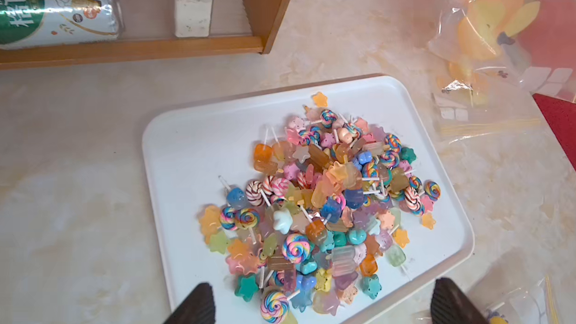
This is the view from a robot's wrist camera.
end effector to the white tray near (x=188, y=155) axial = 22.8 centimetres
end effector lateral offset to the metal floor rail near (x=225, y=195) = not in frame
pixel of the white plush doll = no white plush doll in this image
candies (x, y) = (x=322, y=213)
